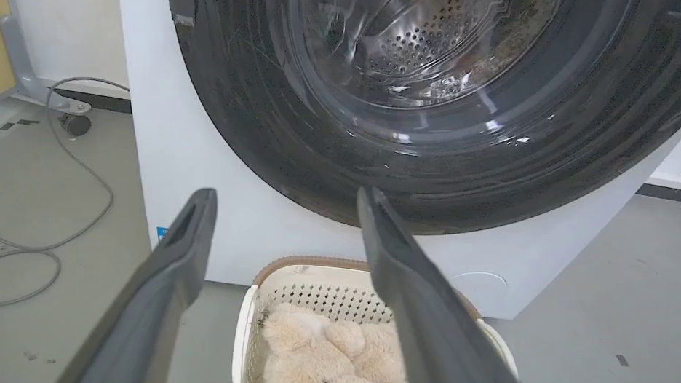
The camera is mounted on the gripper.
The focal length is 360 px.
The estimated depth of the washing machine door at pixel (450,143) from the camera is 0.437 m.
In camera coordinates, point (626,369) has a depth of 0.684 m.
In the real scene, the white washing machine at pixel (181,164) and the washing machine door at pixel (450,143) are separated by 0.326 m, point to point.
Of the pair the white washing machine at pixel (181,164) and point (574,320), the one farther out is point (574,320).
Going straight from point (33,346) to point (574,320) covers 0.941 m.
